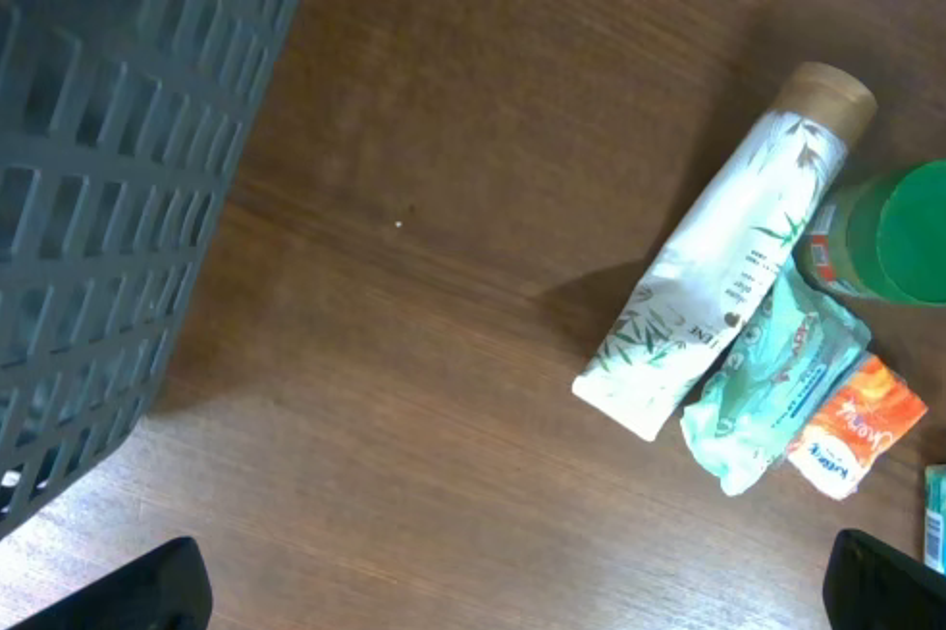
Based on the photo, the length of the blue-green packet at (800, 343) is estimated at 119 mm.
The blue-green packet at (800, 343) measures 58 mm across.
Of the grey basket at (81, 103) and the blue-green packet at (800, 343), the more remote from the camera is the blue-green packet.
